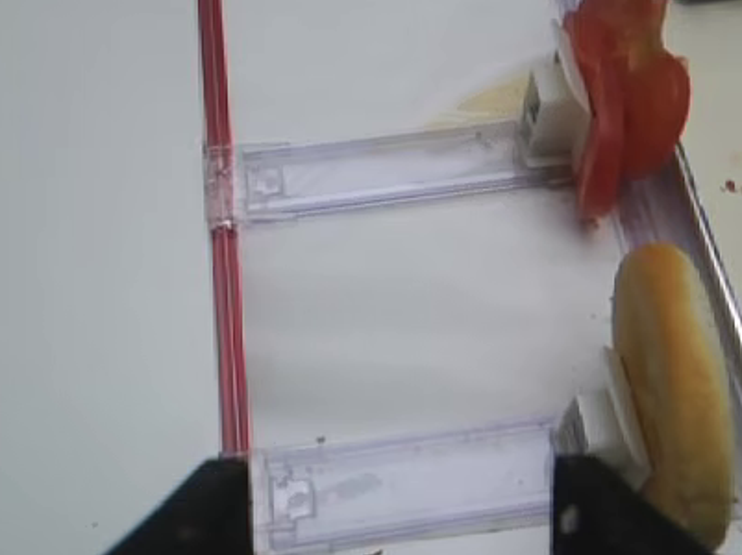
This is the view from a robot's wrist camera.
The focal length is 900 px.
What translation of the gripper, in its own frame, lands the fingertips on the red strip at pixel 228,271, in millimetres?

Left 67 millimetres, then down 48 millimetres, then forward 245 millimetres.

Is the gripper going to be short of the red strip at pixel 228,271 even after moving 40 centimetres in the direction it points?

Nope.

